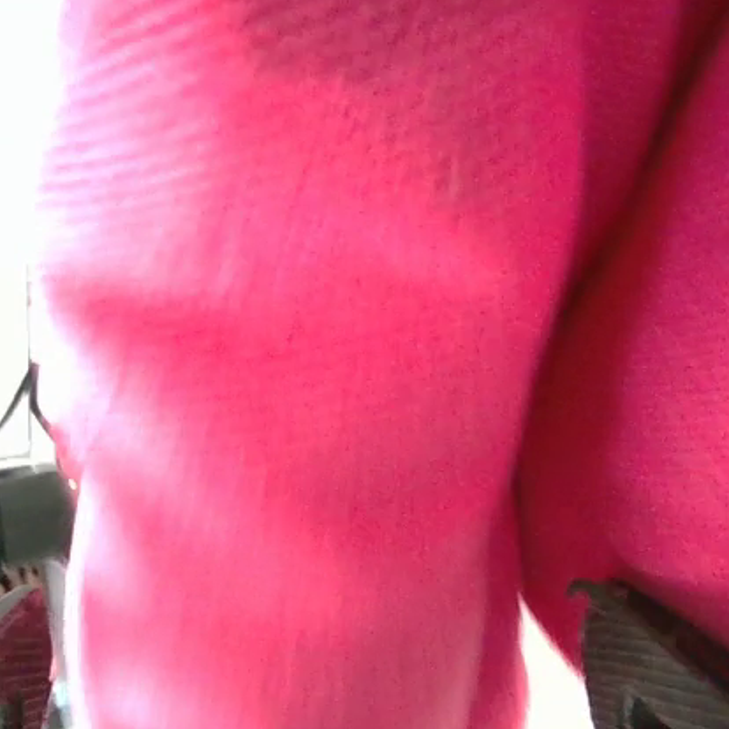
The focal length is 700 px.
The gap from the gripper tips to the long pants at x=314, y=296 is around 0.048 m.
